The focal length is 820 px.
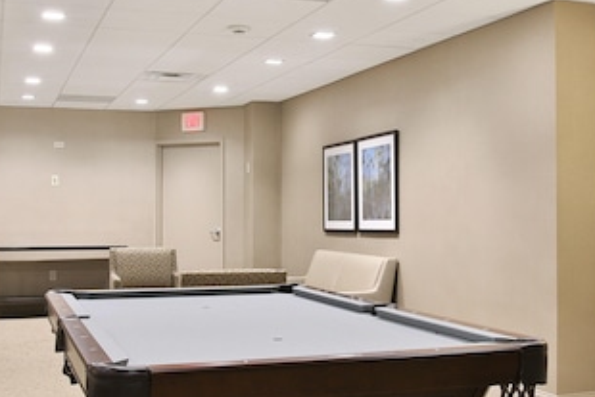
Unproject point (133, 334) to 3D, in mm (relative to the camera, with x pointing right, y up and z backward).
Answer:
(-616, -512, -3029)

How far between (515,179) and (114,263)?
4746mm

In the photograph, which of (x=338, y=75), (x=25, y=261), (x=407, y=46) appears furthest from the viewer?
(x=25, y=261)

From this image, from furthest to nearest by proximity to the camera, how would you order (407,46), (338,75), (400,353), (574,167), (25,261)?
(25,261), (338,75), (407,46), (574,167), (400,353)

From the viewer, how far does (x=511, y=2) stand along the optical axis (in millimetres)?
5142

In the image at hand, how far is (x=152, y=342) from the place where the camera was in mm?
2814

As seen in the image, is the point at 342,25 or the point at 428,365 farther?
the point at 342,25

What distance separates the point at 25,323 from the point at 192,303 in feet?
19.1

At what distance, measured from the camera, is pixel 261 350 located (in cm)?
264

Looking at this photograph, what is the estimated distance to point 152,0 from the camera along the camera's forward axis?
5152 millimetres

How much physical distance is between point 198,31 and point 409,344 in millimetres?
3844

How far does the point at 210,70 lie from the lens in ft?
24.8

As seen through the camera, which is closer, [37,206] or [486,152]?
[486,152]

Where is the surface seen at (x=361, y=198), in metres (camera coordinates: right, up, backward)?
(0.59, -0.01, -7.56)

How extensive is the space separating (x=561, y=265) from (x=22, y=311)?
6.95 meters

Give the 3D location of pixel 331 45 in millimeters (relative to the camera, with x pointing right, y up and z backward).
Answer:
(261, 1198, -6491)

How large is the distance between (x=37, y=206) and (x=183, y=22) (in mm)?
5322

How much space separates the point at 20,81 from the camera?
27.0 ft

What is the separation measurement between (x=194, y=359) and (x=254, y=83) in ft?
20.2

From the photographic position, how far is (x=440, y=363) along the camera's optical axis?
239cm

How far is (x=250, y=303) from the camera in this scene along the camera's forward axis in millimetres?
4191

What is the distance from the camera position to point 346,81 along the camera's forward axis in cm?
795

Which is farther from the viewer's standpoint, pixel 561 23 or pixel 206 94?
pixel 206 94
